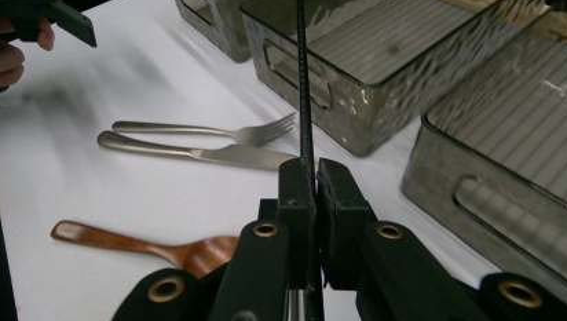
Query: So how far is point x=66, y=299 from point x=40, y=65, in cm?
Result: roughly 33.1cm
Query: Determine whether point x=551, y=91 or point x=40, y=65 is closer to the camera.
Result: point x=551, y=91
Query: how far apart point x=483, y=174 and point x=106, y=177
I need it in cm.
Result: roughly 28.3cm
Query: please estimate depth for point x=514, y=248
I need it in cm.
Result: roughly 16.0cm
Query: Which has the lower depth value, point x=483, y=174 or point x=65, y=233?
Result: point x=483, y=174
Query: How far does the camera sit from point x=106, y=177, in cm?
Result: roughly 26.5cm
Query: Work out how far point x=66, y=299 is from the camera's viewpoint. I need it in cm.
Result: roughly 20.5cm
